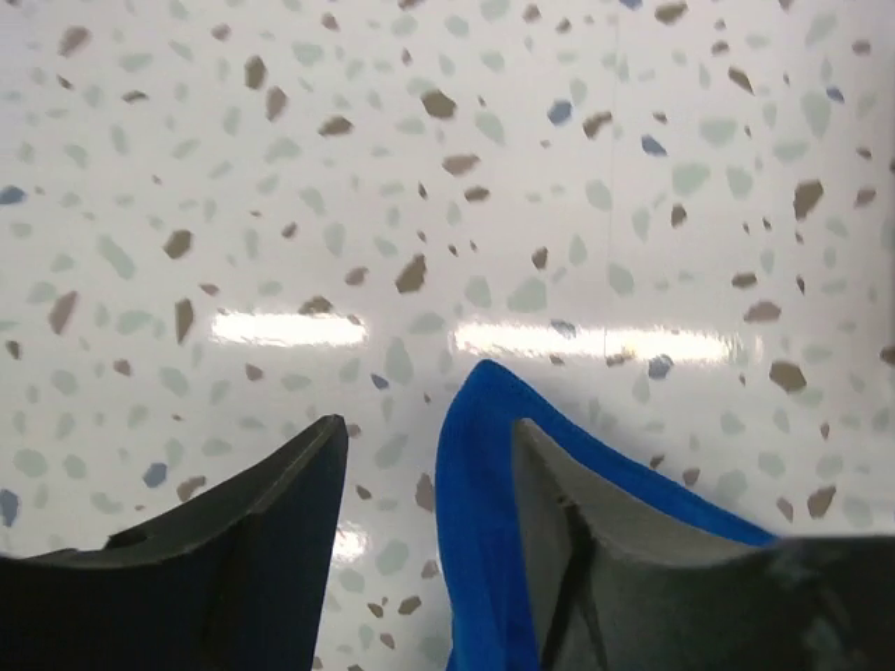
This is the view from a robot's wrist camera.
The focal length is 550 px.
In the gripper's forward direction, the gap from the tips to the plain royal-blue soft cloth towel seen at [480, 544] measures 3.3 cm.
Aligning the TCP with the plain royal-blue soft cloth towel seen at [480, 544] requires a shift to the right.
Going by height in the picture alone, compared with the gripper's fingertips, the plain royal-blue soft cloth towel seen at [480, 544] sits lower.
